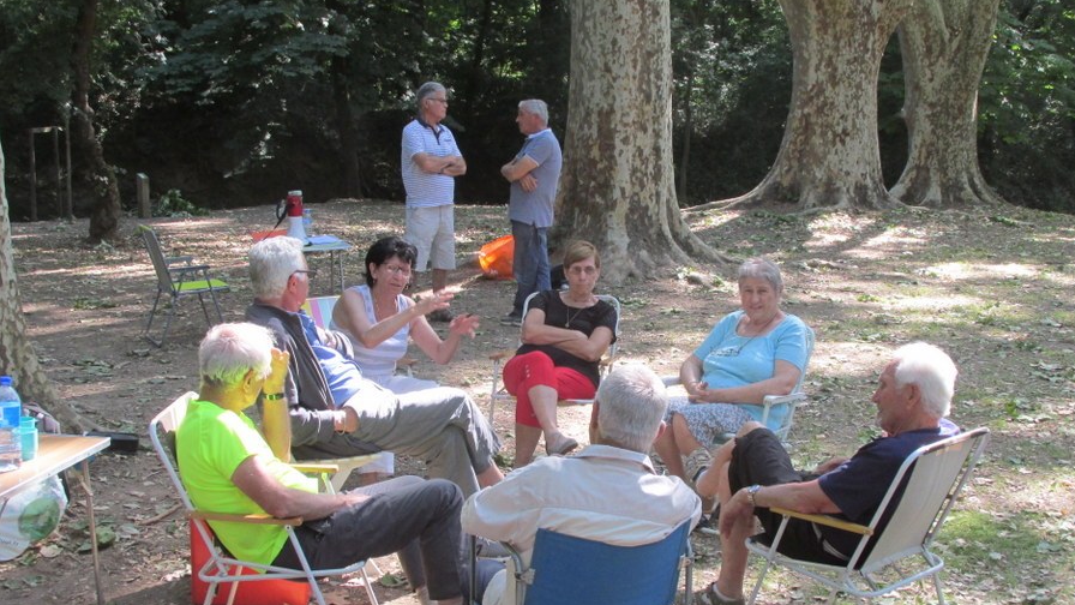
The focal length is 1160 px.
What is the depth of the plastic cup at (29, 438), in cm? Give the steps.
Opposite edges: (25, 415), (29, 460)
True span ≈ 14.3 cm
Span in the image = √((29 - 25)² + (460 - 415)²) = 45 px
Depth = focal length · true span / span in the image = 1160 · 14.3 / 45 = 368.6 cm
